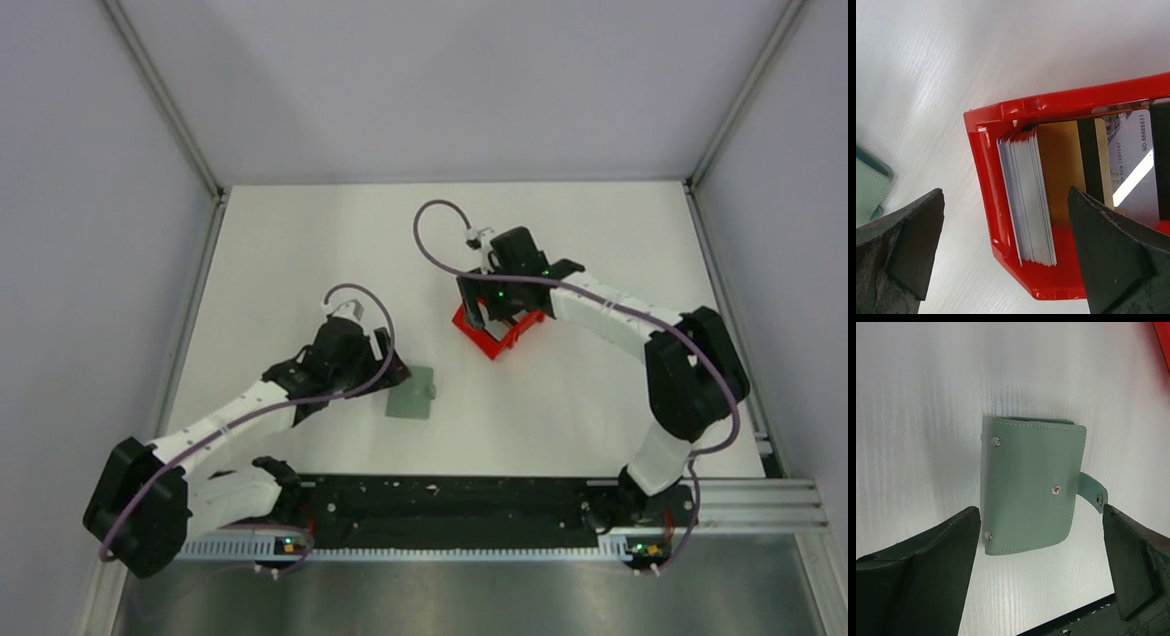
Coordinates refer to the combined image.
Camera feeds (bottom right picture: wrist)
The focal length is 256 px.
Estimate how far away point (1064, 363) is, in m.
0.196
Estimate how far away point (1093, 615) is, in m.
0.300
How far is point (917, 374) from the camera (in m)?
0.150
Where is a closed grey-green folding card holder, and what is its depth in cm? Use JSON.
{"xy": [1028, 492], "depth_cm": 19.5}
